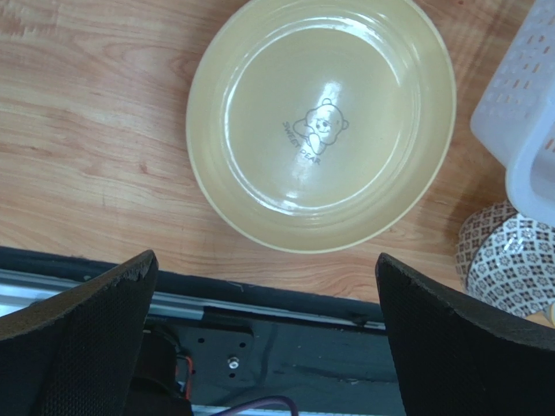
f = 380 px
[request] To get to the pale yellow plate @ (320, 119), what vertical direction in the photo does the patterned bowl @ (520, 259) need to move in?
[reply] Up
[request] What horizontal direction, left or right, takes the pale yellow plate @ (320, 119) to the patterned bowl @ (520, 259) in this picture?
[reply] Right
